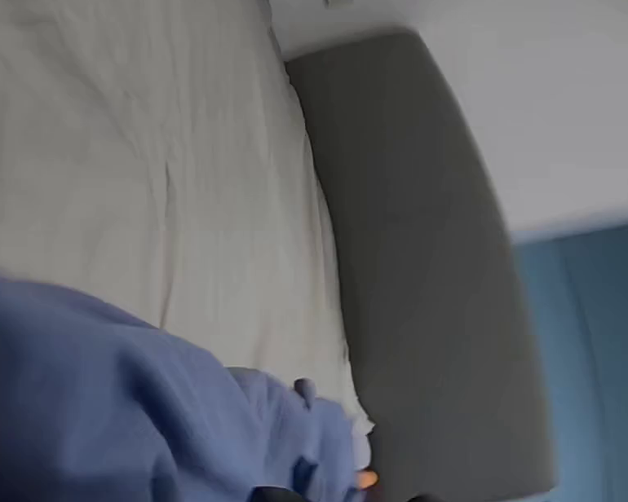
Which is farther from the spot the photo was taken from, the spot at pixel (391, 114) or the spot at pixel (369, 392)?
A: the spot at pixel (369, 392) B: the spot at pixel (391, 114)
B
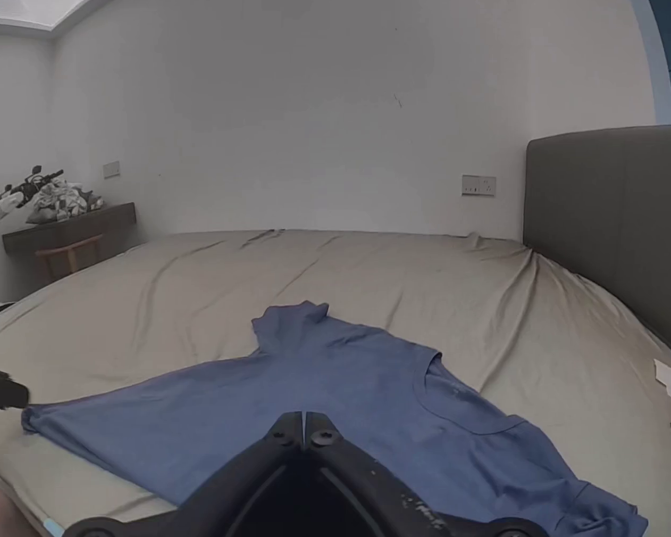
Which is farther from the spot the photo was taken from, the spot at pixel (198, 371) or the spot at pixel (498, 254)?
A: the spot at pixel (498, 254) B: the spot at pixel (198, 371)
A
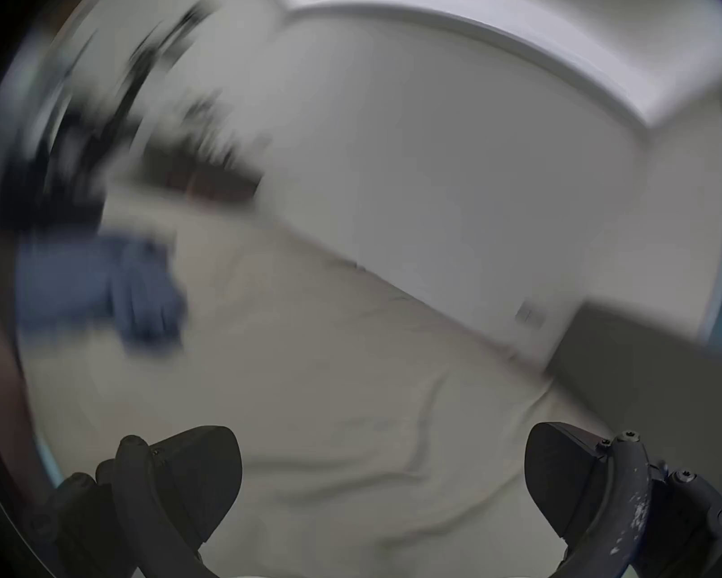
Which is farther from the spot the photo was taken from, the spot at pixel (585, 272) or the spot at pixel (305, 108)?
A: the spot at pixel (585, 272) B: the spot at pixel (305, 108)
B
